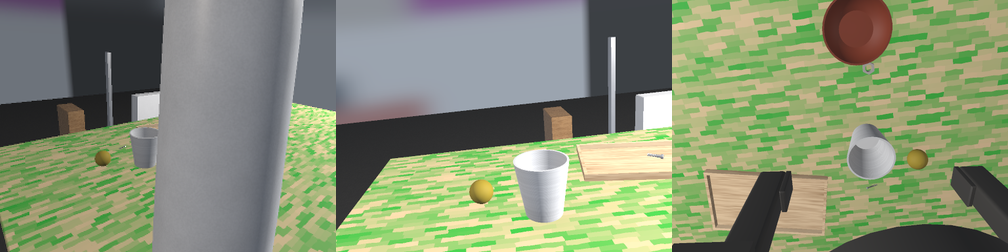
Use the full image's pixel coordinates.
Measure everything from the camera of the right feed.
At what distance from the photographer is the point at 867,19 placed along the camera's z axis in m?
0.39

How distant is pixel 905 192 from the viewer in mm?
525

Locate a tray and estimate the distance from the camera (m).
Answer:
[738,186], 0.518 m

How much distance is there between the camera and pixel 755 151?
0.49m

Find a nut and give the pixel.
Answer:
(869,71)

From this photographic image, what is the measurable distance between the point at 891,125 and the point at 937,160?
0.13 m

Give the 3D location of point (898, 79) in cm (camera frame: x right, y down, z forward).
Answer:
(10.5, -8.4, 43.2)

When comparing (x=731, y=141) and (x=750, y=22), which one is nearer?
(x=750, y=22)

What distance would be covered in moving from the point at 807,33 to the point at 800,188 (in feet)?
1.03

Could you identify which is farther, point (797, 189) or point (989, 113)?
point (797, 189)

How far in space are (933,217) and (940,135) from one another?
0.681 feet

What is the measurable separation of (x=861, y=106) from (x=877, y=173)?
0.417 ft

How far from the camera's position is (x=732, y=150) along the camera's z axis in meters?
0.49

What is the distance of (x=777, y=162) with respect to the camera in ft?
1.63

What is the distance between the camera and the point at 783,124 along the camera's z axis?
1.528 feet

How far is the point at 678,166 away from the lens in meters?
0.50

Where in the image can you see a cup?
[870, 153]

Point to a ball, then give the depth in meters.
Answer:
(917, 159), 0.452 meters

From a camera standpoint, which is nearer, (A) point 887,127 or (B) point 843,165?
(A) point 887,127

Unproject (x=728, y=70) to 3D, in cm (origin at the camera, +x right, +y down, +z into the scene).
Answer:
(-20.0, -9.9, 42.7)

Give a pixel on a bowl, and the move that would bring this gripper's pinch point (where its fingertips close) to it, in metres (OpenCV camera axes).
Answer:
(856,30), offset (0.014, -0.182, 0.290)

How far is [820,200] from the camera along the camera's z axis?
0.53m
